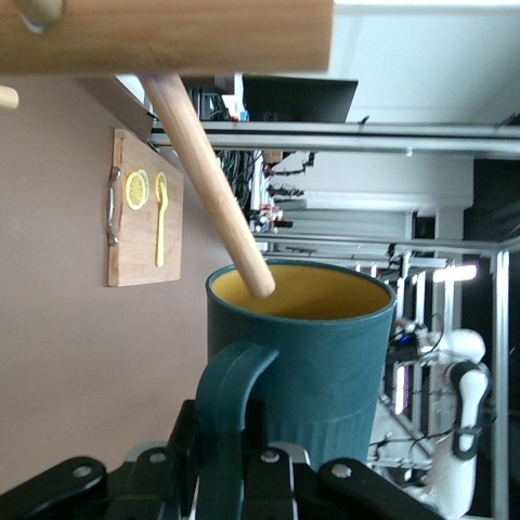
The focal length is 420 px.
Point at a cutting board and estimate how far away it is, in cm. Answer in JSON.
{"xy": [133, 265], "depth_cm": 68.5}
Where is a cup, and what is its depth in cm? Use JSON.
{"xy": [302, 349], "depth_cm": 14.6}
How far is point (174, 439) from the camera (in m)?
0.129
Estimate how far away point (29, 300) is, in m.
0.448
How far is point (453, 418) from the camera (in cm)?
118.4
